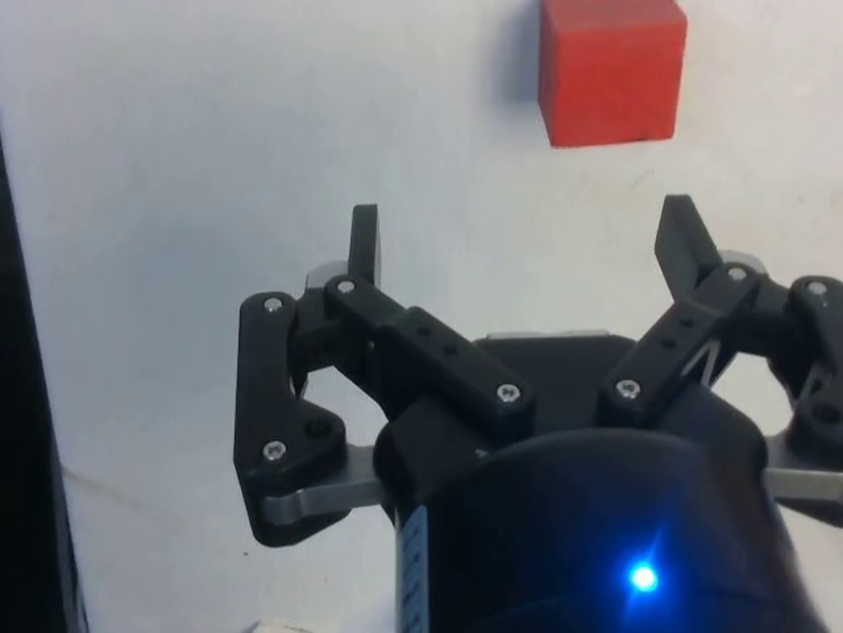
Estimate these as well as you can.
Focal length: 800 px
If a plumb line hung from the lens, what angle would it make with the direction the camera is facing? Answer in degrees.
Around 38°.

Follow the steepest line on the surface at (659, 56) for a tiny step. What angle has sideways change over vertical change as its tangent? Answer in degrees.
Around 88°.

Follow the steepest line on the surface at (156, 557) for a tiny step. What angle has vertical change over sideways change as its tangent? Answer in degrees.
Around 0°.

